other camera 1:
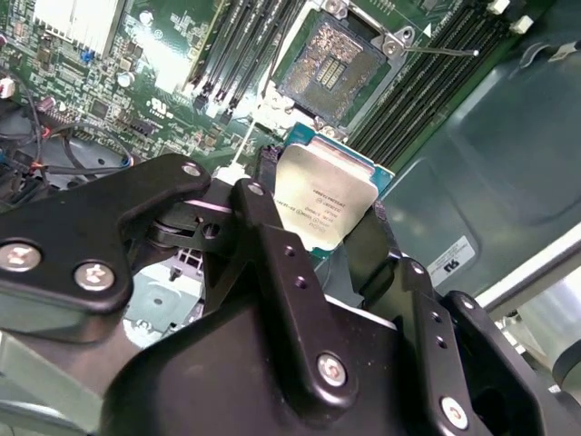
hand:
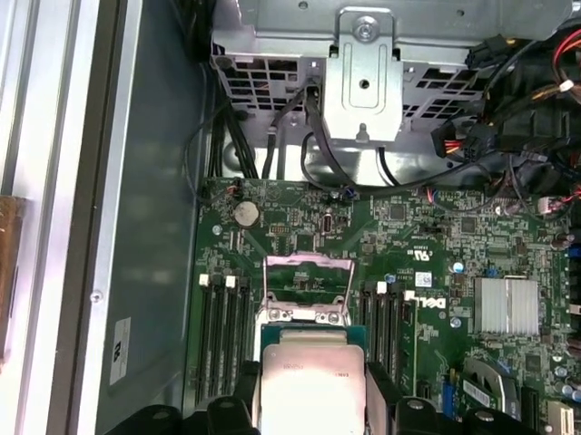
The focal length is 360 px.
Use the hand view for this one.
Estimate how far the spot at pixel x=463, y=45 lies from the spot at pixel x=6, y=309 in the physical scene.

about 40.5 centimeters

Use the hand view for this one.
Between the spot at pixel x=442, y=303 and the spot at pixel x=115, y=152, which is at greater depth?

the spot at pixel x=442, y=303

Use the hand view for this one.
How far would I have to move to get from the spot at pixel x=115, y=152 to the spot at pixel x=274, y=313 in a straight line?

about 17.7 centimeters

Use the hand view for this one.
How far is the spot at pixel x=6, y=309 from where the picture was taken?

about 30.2 centimeters

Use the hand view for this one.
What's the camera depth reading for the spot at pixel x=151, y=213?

about 20.2 centimeters

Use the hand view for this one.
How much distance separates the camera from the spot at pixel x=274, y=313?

about 28.1 centimeters

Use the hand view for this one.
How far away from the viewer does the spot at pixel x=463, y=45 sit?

about 22.3 centimeters

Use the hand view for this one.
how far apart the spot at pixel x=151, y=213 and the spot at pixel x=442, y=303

about 22.7 centimeters

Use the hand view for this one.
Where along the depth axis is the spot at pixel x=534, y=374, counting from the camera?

about 27.8 centimeters

